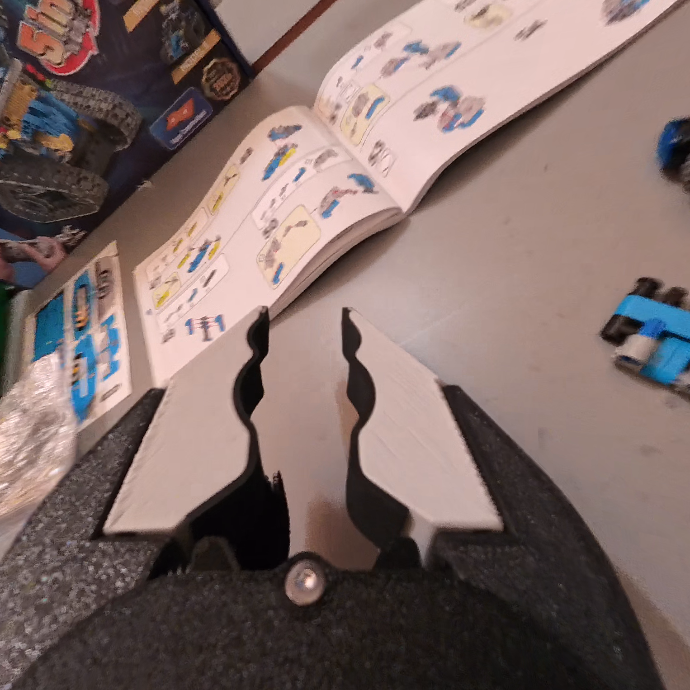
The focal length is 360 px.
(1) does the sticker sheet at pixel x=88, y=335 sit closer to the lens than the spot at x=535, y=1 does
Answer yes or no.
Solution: no
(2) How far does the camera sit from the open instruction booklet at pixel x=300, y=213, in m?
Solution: The open instruction booklet at pixel x=300, y=213 has a depth from the camera of 0.200 m.
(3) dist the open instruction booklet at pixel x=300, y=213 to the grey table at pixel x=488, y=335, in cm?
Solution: distance from the open instruction booklet at pixel x=300, y=213 to the grey table at pixel x=488, y=335 is roughly 11.6 cm
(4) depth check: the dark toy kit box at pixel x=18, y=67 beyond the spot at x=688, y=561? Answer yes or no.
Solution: yes
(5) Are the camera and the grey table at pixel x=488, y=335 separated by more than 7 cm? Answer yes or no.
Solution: yes
